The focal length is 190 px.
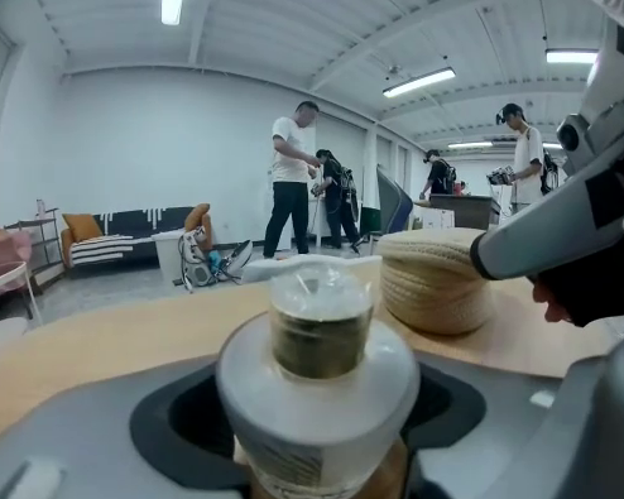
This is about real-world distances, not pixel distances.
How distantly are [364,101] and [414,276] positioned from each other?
4.722 metres

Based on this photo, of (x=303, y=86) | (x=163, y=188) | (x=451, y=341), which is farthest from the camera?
(x=303, y=86)

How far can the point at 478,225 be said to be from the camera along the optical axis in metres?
1.104

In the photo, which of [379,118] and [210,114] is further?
[379,118]

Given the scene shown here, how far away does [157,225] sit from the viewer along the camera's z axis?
2.130 m

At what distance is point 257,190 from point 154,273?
191.7 cm

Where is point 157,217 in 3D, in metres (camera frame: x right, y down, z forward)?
(-2.053, -0.439, 2.127)

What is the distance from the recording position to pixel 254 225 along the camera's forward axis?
3020mm

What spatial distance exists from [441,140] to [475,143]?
969mm

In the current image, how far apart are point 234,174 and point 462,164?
6.652 m

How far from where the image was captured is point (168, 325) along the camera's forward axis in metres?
0.177

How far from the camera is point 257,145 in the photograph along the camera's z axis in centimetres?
279.3

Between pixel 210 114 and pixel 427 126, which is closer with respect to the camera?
pixel 210 114

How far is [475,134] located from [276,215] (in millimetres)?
5553

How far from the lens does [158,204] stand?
2171 millimetres

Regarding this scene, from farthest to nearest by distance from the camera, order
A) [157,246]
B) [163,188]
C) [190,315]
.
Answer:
[163,188], [157,246], [190,315]

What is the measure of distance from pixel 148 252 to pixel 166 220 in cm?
71.1

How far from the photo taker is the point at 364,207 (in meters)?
3.701

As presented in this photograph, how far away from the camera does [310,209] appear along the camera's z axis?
3.263 meters

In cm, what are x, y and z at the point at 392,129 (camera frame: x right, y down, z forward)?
(207.8, -317.2, 433.2)

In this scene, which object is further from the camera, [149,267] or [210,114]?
[210,114]

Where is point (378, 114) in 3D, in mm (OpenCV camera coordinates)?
(1559, -3246, 3891)

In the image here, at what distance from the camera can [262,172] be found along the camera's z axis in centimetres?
292.6
